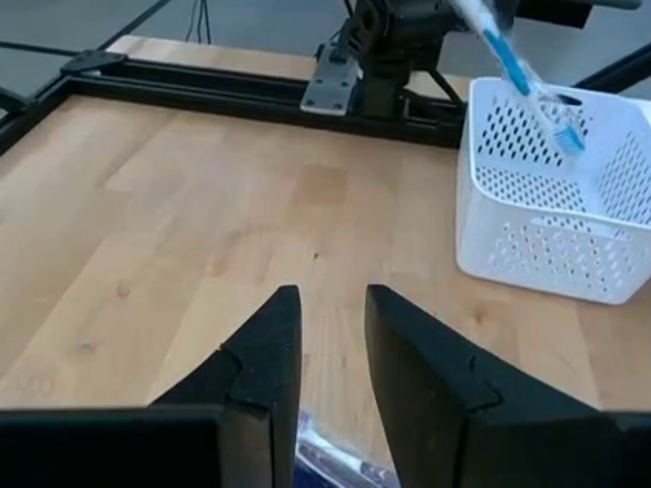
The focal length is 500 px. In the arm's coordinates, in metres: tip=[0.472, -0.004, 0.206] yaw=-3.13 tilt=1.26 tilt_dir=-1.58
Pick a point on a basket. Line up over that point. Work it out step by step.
Basket: at (573, 227)
Where the gripper would land: below the picture
Error right in the picture ≈ 0.185 m
Error up in the picture ≈ 0.179 m
Picture right, in the arm's axes = (cos(yaw), sin(yaw)) = (cos(-3.13), sin(-3.13)) = (-1.000, -0.012)
Picture up, in the arm's axes = (-sin(yaw), cos(yaw)) = (0.012, -1.000)
Move = error right · picture right + error up · picture up = 0.185 · (-1.000, -0.012) + 0.179 · (0.012, -1.000) = (-0.183, -0.181) m
Target = tip + move = (0.472, -0.004) + (-0.183, -0.181) = (0.289, -0.185) m
Distance to move = √((-0.183)² + (-0.181)²) = 0.257 m
Already lined up (within 0.02 m)? 0.257 ≥ 0.02, so no
